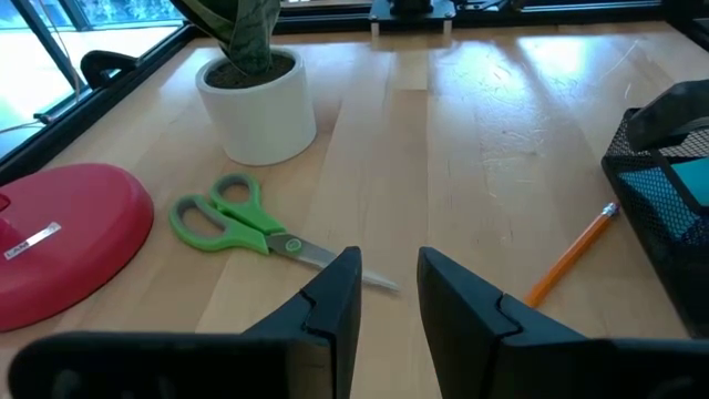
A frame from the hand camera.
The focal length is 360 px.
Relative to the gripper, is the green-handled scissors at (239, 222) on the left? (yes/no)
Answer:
Yes.
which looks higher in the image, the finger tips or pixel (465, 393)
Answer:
The finger tips.
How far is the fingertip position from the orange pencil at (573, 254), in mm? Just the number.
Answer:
182
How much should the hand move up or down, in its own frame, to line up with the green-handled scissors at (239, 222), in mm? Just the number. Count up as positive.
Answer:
-55
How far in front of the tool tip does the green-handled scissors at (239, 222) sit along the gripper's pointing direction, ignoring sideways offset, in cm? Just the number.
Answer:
16
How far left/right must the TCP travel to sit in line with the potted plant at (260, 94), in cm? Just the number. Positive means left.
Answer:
9
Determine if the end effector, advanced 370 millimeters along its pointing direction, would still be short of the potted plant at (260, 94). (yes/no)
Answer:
No.
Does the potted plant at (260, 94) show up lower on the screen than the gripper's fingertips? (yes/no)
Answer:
No.
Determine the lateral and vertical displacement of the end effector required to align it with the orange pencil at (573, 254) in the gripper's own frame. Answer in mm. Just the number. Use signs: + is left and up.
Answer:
(-131, -56)
